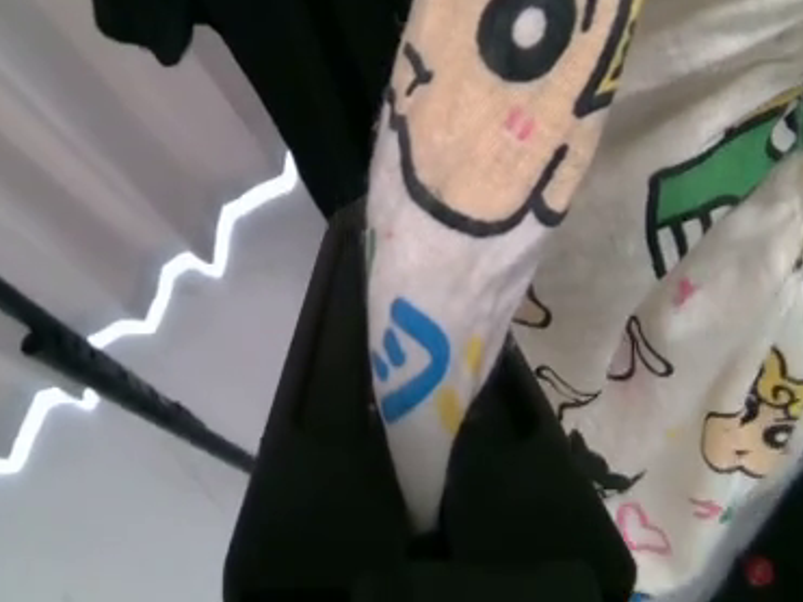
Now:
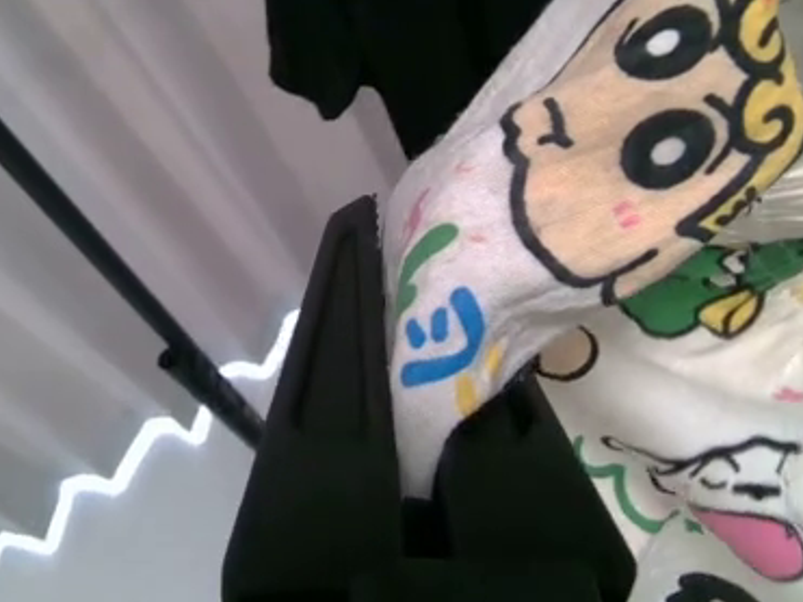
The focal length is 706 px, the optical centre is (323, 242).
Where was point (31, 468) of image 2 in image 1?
out of view
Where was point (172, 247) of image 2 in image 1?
[30, 216]
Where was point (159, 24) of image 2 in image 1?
out of view
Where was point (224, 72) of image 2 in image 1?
[53, 23]
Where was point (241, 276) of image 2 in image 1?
[111, 235]
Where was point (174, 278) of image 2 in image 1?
[38, 247]
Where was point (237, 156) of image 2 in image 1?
[84, 112]
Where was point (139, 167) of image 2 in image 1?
out of view
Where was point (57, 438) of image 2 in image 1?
out of view
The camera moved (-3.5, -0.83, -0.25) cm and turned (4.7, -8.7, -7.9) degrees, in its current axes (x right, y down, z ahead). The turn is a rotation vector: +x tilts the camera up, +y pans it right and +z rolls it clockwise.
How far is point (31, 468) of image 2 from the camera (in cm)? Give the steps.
In image 1: out of view, so can't triangulate
Estimated depth: about 130.5 cm
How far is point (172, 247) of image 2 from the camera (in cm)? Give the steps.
In image 1: (30, 216)
Lens distortion: small
With the camera's turn undone = (30, 216) rotated by (-4.7, 8.7, 7.9) degrees = (151, 243)
Disparity in x = 151 - 172 = -21 px
Pixels from centre = 151 - 323 = -172 px
Depth = (focal length * move right - pixels from centre * move ahead) / disparity = (706 * (-3.5) - (-172) * (-0.25)) / (-21) = (-2471 - 43) / (-21) = -2514 / (-21) = 119.7 cm
